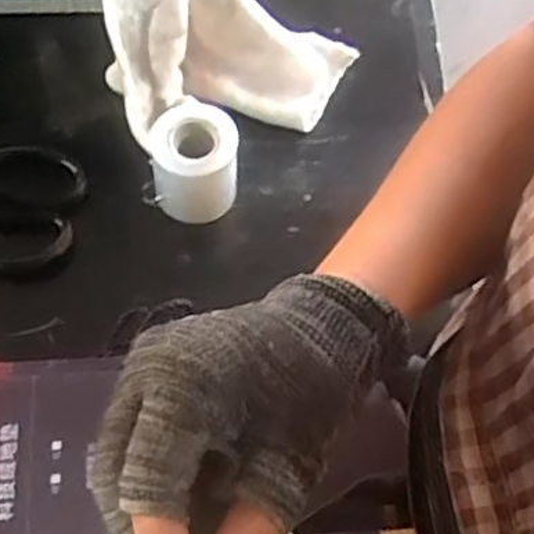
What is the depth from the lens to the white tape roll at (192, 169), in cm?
59.7
